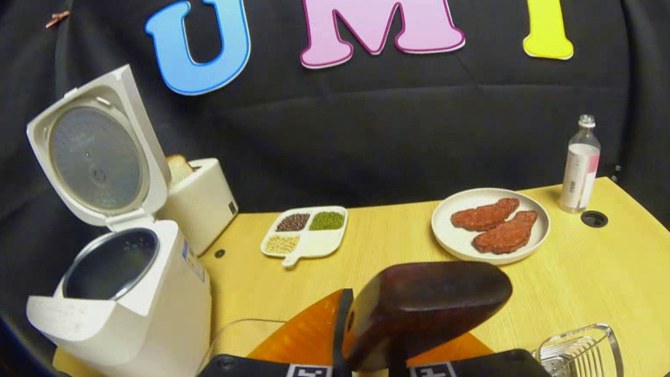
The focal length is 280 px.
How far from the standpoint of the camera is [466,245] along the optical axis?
395mm

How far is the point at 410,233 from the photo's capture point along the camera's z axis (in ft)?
1.54

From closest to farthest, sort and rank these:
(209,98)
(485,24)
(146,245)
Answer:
1. (146,245)
2. (485,24)
3. (209,98)

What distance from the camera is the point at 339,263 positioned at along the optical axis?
0.44m

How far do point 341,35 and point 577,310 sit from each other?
27.07 inches

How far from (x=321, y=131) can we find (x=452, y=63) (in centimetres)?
34.4

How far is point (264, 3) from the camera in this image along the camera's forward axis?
0.48 metres

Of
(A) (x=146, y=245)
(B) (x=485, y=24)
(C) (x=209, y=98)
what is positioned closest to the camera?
(A) (x=146, y=245)

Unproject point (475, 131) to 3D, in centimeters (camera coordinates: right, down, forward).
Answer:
(32.2, -14.5, 56.9)

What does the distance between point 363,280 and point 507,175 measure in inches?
19.21

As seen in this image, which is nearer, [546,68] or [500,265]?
[500,265]

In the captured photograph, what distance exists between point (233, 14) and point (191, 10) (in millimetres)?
142

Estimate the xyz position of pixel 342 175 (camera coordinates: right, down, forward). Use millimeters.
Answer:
(18, -36, 667)

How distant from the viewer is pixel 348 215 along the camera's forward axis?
570mm

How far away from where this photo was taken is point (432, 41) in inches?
19.19

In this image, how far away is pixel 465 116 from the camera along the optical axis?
0.56m

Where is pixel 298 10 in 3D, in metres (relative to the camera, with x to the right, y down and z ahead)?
(-0.093, -0.435, 0.489)

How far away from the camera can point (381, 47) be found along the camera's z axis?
512 mm

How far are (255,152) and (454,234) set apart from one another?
501 millimetres

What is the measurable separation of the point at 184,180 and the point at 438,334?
55.9 centimetres

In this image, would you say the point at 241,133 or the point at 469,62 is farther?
the point at 241,133

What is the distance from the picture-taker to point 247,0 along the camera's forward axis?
1.581ft
